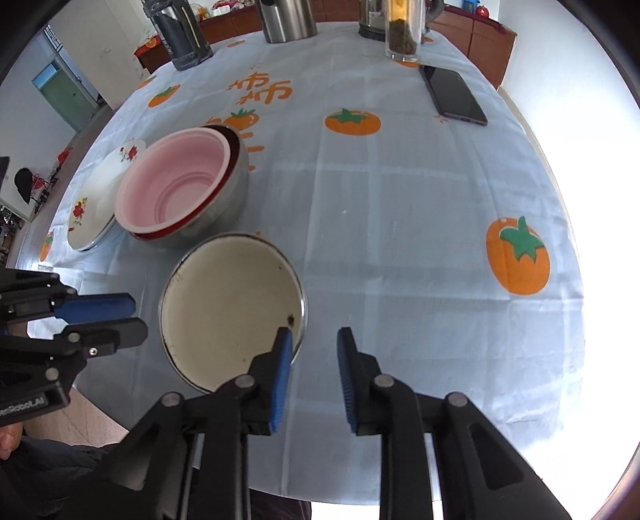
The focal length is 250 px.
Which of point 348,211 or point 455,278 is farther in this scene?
point 348,211

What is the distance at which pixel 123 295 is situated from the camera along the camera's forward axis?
0.127m

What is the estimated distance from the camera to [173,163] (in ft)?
0.669

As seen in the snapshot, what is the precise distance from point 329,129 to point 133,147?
28.2 centimetres

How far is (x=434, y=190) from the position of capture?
0.201 m

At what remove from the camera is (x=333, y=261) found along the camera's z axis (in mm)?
192

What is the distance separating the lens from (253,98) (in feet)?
0.946

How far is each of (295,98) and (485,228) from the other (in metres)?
0.285

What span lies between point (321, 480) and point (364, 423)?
5.25 inches

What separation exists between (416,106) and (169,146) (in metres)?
0.297

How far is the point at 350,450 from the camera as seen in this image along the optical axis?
0.475 feet

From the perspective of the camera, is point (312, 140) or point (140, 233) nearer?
point (140, 233)

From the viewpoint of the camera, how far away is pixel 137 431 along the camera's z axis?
0.048 metres

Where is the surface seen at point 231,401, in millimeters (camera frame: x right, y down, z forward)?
(-26, 41, 67)

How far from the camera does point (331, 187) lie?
0.215 meters

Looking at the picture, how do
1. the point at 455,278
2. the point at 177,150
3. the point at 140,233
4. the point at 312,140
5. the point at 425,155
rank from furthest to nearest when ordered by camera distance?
the point at 312,140, the point at 425,155, the point at 177,150, the point at 455,278, the point at 140,233

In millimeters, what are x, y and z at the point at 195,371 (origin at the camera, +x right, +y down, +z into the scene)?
(-80, 67, 144)
